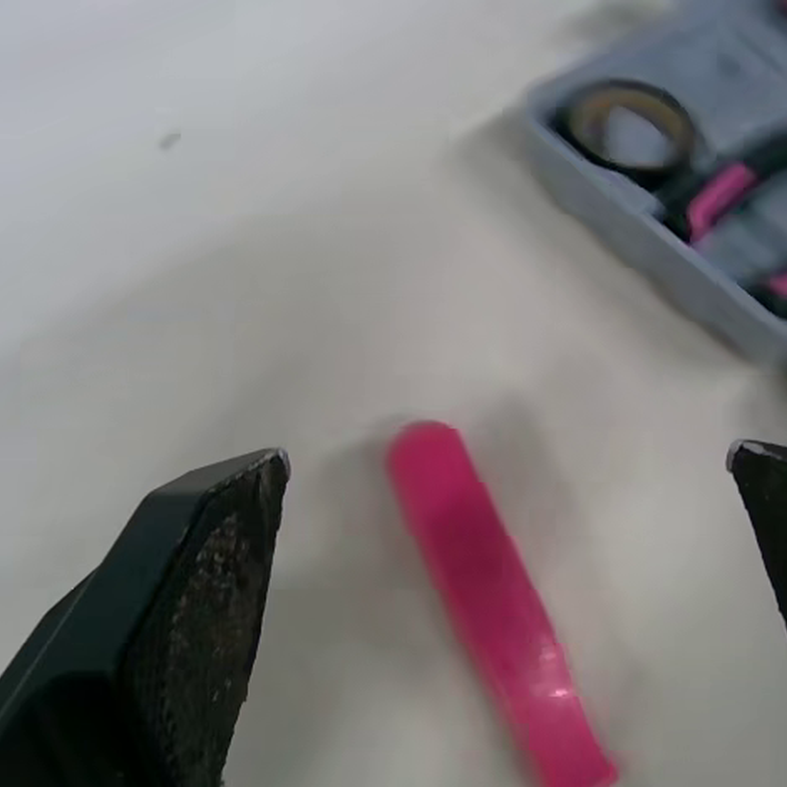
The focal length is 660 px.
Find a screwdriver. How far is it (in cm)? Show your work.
Pixel: (491, 643)
Opposite edges: (456, 632), (538, 594)
Apparent span = √((538 − 456)² + (632 − 594)²) = 90 px
Physical span ≈ 1.9 cm
Distance from the camera = focal length × physical span ÷ apparent span = 660 × 1.9 ÷ 90 = 13.9 cm
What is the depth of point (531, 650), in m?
0.135
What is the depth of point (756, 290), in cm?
17.0
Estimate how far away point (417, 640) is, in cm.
14.3
